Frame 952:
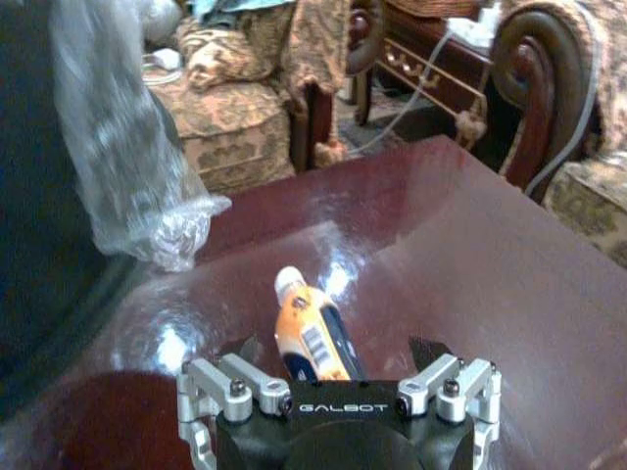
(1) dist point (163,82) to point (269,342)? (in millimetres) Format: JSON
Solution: {"value_mm": 760}
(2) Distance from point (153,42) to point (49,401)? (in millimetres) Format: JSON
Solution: {"value_mm": 990}
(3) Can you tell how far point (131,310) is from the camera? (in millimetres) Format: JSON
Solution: {"value_mm": 341}
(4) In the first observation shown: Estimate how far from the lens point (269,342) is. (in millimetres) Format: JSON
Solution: {"value_mm": 333}
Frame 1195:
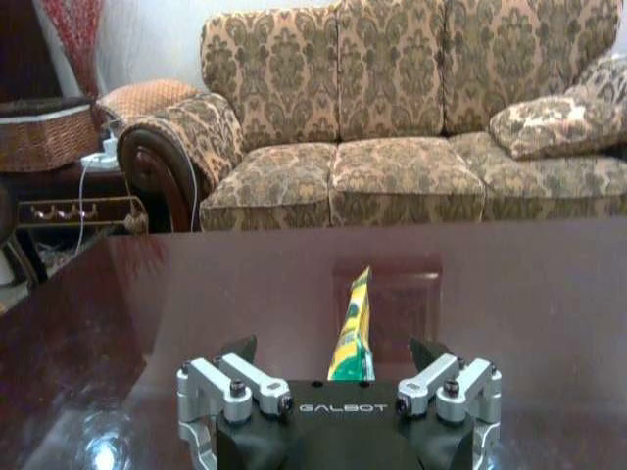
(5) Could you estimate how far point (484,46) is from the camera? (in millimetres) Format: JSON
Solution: {"value_mm": 1515}
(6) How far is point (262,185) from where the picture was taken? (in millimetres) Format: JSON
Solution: {"value_mm": 1294}
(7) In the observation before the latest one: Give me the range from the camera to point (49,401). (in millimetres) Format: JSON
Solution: {"value_mm": 273}
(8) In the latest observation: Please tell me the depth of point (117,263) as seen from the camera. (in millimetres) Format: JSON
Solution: {"value_mm": 789}
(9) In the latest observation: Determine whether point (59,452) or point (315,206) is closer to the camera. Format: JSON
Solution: {"value": "point (59,452)"}
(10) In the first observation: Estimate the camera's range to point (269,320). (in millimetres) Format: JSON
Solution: {"value_mm": 350}
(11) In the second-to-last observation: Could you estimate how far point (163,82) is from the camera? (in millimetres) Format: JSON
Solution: {"value_mm": 863}
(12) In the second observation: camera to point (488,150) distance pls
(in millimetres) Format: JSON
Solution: {"value_mm": 1372}
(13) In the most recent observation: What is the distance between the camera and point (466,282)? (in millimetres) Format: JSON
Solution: {"value_mm": 612}
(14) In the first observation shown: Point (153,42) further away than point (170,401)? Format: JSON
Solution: {"value": true}
